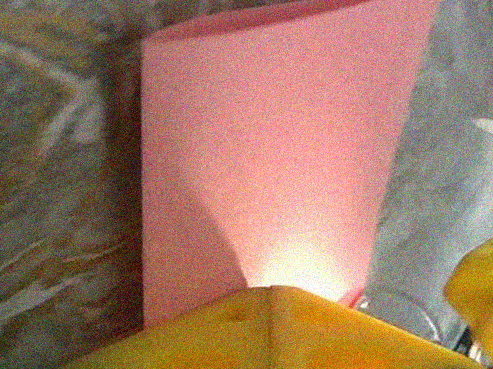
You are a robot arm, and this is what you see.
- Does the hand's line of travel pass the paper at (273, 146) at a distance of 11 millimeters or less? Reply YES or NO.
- NO.
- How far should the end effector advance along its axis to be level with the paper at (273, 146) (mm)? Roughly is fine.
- 16 millimeters.
